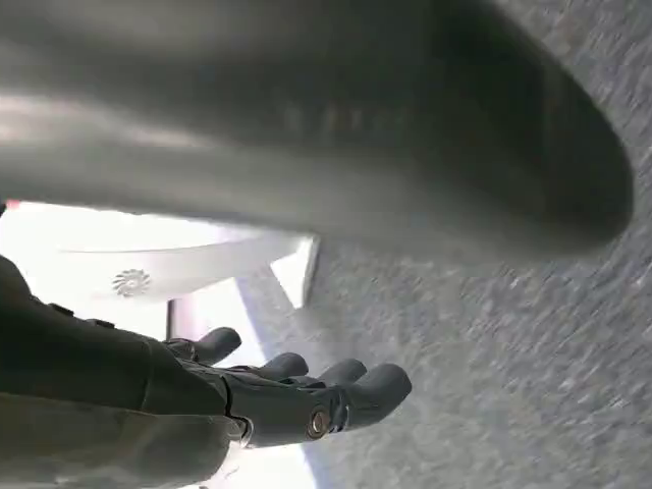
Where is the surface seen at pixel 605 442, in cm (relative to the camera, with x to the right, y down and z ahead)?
(38.5, 27.5, 63.7)

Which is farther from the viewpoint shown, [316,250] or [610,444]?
[316,250]

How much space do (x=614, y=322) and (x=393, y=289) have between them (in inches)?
18.02

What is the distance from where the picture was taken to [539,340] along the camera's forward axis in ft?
2.329

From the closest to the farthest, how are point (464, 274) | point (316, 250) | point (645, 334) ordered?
1. point (645, 334)
2. point (464, 274)
3. point (316, 250)

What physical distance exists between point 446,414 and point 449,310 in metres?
0.213

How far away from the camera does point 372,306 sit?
3.588 ft

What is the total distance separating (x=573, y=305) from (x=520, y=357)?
0.127m

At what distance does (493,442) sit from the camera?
0.795 metres

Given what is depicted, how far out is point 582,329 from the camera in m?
0.655

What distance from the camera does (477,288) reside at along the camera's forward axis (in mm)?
804

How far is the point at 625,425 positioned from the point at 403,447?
1.686 ft

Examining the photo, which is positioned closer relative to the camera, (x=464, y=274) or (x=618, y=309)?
(x=618, y=309)

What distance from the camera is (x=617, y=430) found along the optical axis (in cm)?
62.4

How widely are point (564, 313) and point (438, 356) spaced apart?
0.939 ft

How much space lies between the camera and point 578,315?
66.0 centimetres

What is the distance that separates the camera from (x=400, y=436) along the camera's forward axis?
3.376 feet

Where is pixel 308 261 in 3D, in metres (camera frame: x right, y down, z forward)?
(-0.058, 0.052, 1.361)

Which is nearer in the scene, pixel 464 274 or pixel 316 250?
pixel 464 274

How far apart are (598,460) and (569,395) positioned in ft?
0.295

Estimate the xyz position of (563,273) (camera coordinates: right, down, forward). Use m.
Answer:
(0.347, 0.043, 0.675)

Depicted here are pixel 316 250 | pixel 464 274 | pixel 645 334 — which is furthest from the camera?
pixel 316 250

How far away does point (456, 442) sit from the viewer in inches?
34.38
